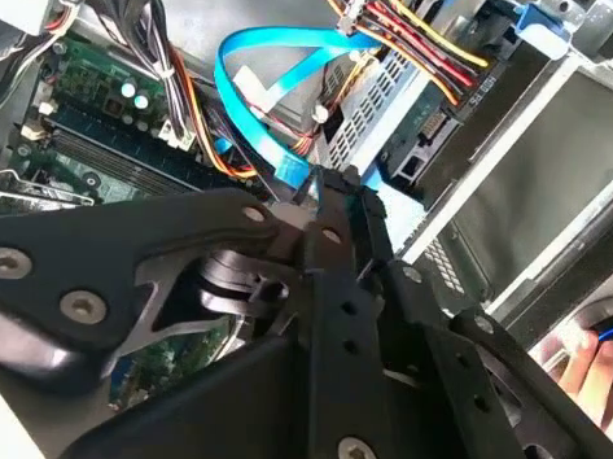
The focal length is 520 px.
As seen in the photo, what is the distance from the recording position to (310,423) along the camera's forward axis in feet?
0.213

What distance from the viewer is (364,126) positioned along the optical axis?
0.214 m

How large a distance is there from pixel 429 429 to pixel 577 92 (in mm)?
228

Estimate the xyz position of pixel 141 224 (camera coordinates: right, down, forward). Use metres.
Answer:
(-0.029, -0.001, 0.091)

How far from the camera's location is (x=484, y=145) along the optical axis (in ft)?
0.623

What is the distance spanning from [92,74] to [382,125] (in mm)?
195

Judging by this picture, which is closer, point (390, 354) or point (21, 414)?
point (21, 414)

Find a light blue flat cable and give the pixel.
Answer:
[245,123]

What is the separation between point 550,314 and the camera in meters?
0.208

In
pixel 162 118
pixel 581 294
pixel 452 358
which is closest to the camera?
pixel 452 358

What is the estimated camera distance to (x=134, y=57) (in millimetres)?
304

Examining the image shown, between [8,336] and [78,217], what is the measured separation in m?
0.026

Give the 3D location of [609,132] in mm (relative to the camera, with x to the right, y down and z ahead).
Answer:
(131, -42, 221)

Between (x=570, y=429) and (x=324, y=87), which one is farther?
(x=324, y=87)

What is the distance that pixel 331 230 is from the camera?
0.121 metres

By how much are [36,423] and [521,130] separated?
6.97 inches

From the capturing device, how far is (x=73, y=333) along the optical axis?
6.6 centimetres

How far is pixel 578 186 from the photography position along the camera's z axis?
22.8 centimetres
